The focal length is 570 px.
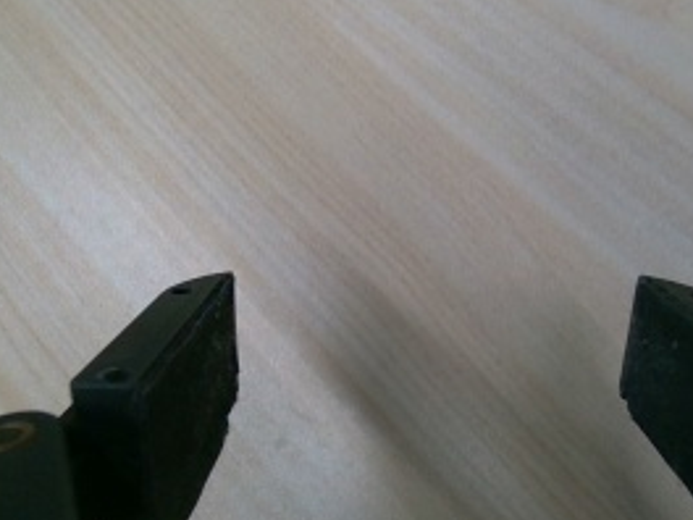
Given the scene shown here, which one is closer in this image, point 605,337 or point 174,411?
point 174,411

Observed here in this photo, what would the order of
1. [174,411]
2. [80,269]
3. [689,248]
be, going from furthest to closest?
[80,269] > [689,248] > [174,411]

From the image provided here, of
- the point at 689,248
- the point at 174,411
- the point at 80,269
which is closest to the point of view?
the point at 174,411

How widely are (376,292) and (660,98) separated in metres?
0.073

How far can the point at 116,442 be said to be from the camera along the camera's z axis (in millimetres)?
65

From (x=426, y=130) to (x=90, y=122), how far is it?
0.081m

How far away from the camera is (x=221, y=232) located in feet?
0.436

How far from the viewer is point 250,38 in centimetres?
13.5

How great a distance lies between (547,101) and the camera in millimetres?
121

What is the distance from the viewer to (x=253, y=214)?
132 millimetres

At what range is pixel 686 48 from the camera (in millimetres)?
116

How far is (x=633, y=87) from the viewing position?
0.118 m

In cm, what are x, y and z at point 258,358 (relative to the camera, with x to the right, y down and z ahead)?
(-2.0, 2.2, 12.9)

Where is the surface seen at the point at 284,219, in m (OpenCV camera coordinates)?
(-0.014, -0.009, 0.130)

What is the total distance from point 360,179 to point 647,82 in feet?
0.211

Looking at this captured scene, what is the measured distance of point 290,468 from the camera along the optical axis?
0.414 feet

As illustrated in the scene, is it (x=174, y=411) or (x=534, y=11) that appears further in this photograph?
(x=534, y=11)

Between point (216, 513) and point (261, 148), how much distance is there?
3.27 inches

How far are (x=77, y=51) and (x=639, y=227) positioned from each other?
0.137 meters

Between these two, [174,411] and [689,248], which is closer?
[174,411]

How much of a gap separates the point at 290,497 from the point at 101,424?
0.071m

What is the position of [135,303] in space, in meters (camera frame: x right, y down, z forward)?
(-0.049, 0.010, 0.136)

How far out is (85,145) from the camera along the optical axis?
141mm
